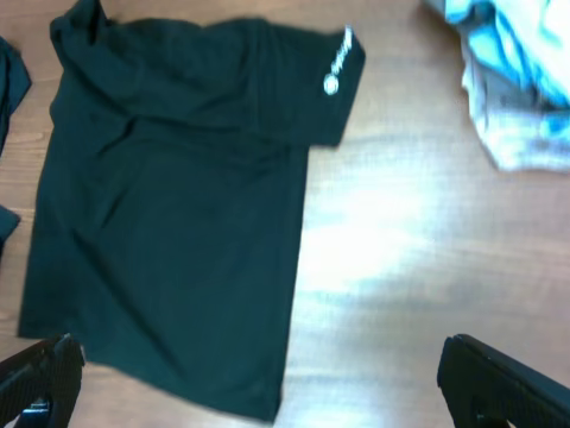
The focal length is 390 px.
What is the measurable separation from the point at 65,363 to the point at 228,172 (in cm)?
42.7

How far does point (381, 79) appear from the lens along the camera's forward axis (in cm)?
47.7

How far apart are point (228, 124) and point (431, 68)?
0.256m

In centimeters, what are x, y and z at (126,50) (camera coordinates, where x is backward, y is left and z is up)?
(-50.6, 21.5, 22.2)

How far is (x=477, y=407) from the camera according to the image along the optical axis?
0.276 feet

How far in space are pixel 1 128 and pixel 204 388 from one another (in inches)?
20.38

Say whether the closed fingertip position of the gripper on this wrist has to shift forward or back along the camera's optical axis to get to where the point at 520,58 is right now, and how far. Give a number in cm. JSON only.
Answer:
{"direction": "forward", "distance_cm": 24.8}

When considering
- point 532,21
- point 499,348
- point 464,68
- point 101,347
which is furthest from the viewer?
point 101,347

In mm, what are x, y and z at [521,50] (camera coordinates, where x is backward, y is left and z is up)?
(-339, -201, 139)

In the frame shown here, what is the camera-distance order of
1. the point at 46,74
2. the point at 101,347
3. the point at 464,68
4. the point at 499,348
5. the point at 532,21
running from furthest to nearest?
the point at 46,74 > the point at 101,347 > the point at 464,68 > the point at 499,348 > the point at 532,21

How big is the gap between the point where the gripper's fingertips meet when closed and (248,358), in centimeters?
40.3

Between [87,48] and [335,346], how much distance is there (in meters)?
0.499

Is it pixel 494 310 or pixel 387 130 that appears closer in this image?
pixel 494 310

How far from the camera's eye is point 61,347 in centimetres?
8.3

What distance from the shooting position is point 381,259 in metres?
0.452

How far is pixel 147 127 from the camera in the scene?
53.5 cm

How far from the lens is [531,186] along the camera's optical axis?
0.428 metres

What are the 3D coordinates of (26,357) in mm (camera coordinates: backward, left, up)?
(-73, 51, -29)

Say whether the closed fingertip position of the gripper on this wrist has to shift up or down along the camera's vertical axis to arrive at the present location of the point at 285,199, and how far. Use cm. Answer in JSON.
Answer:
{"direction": "up", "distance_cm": 5.3}

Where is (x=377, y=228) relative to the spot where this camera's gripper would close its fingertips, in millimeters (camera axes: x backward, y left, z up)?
(-363, -113, 17)

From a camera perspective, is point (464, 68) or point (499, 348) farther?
point (464, 68)

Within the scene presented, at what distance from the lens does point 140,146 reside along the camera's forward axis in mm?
538

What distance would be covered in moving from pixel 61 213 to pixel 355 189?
0.427m

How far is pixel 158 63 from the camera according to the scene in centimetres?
50.5

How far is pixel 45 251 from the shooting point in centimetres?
55.4

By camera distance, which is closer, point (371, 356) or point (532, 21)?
point (532, 21)

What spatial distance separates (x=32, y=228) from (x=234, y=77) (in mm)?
385
